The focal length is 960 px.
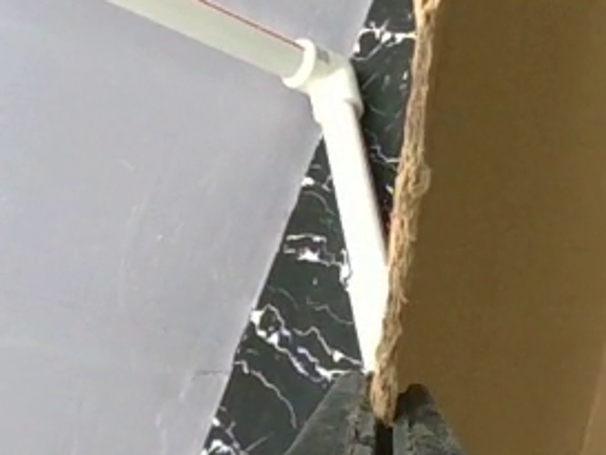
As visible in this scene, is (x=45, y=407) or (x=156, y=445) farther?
(x=156, y=445)

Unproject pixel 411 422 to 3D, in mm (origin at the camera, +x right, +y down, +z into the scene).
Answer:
(14, 24, 116)

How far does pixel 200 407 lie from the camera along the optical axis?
2.354ft

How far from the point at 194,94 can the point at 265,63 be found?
2.01 inches

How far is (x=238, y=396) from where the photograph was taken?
70.2 cm

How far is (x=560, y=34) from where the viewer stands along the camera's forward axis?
168mm

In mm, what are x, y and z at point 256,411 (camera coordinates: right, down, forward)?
(-32, 131, 683)

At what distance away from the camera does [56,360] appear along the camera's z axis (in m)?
0.649

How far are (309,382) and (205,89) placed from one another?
8.13 inches

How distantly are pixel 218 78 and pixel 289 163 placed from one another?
84mm

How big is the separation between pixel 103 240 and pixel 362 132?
187mm

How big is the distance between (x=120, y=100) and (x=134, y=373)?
0.628ft

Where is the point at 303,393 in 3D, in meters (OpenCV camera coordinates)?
(0.001, 0.113, 0.647)

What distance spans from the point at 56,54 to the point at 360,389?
500mm

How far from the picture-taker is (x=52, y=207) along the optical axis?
619 millimetres

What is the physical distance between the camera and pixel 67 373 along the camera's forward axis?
0.655 m

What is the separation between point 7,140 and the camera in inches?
23.35

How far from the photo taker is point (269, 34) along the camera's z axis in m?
0.635

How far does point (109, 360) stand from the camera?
67.0 cm
